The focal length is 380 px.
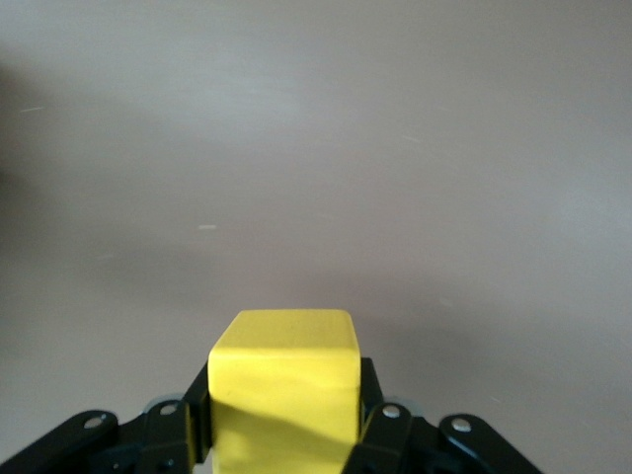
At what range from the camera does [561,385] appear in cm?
33.7

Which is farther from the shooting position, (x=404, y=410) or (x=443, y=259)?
(x=443, y=259)

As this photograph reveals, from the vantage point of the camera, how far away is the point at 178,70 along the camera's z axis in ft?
1.054

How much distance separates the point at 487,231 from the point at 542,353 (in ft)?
0.395

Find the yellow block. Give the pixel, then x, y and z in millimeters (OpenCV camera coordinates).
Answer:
(283, 390), at (-12, 53, 132)

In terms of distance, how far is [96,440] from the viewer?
0.102m

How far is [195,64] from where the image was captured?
1.049 feet

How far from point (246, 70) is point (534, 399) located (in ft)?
1.255

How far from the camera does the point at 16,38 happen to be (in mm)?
327

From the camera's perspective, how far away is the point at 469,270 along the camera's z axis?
0.328 metres

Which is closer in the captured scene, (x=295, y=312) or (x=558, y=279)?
(x=295, y=312)

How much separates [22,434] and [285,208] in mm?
356

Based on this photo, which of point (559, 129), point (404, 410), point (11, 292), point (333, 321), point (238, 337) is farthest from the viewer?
point (11, 292)

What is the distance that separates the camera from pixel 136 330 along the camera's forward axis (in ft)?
1.178

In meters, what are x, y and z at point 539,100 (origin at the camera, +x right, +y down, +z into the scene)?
(0.178, -0.111, 0.304)

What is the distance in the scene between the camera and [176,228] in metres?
0.342

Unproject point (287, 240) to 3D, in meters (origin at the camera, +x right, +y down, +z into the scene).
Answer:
(-0.027, 0.002, 0.336)

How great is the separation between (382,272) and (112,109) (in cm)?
27.5
